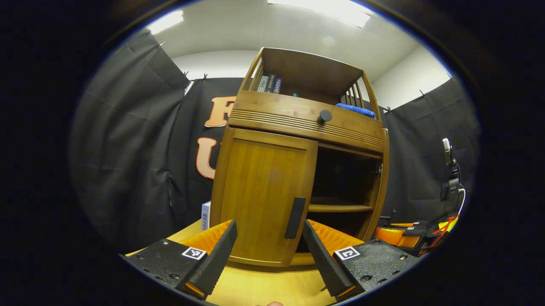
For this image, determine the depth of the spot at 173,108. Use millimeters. The depth is 830 mm.
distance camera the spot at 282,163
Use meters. Its depth is about 0.357 m.
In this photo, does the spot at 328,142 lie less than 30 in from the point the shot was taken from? yes
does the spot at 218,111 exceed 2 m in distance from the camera no
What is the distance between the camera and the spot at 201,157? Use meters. That's 0.894 m.
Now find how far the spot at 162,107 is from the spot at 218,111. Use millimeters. That's roughly 455 mm.
